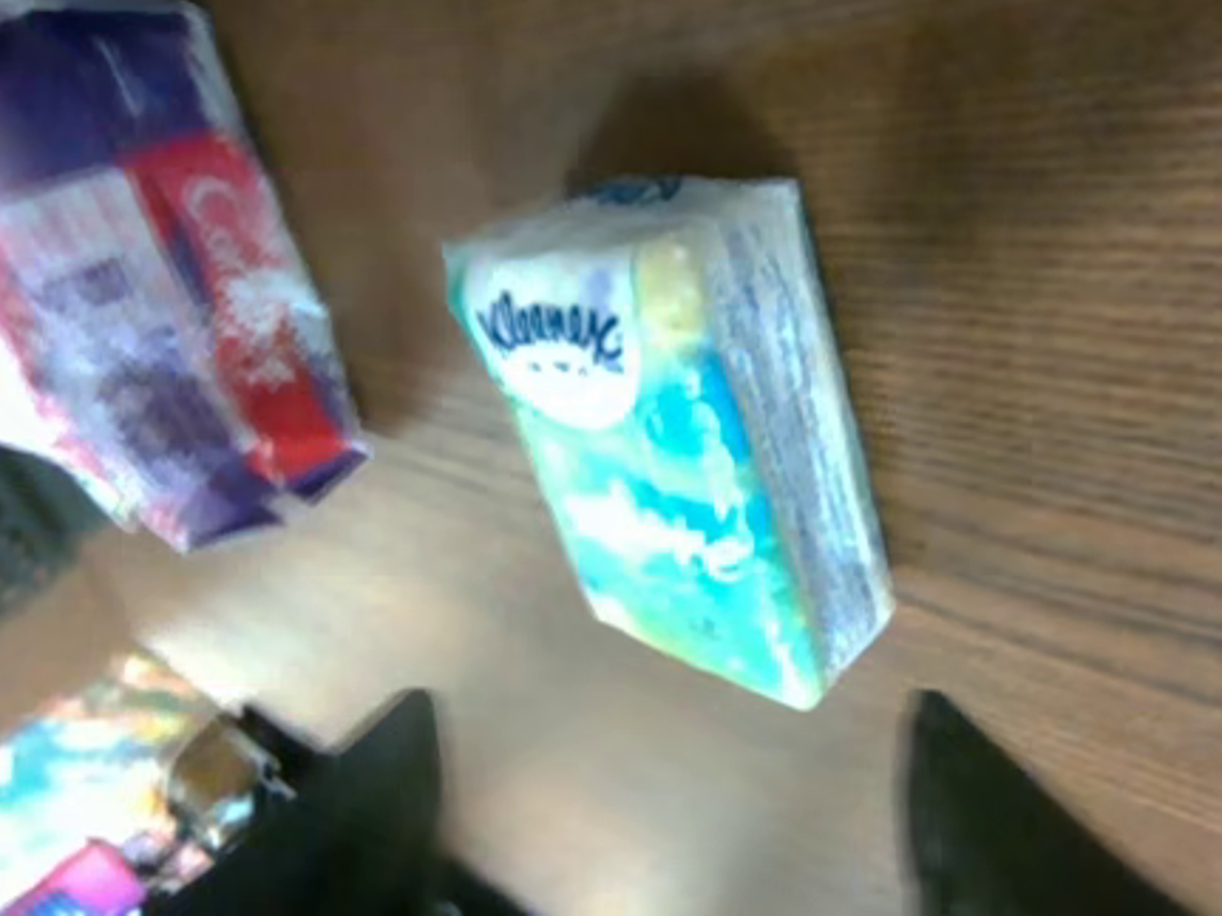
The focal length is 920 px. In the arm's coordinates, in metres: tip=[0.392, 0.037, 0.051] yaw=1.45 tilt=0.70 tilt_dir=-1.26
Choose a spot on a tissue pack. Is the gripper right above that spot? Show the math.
Tissue pack: at (670, 435)
Where the gripper would land: (917, 436)
Error right in the image ≈ -0.023 m
Error up in the image ≈ 0.006 m
Image right, in the arm's axes = (cos(yaw), sin(yaw)) = (cos(1.45), sin(1.45)) = (0.121, 0.993)
Image up, in the arm's axes = (-sin(yaw), cos(yaw)) = (-0.993, 0.121)
Move = error right * image right + error up * image up = -0.023 * (0.121, 0.993) + 0.006 * (-0.993, 0.121) = (-0.009, -0.022) m
New position = tip + move = (0.392, 0.037) + (-0.009, -0.022) = (0.383, 0.015) m
Length of the move = sqrt((-0.009)^2 + (-0.022)^2) = 0.024 m
Lined up (within 0.02 m)? 0.024 >= 0.02, so no
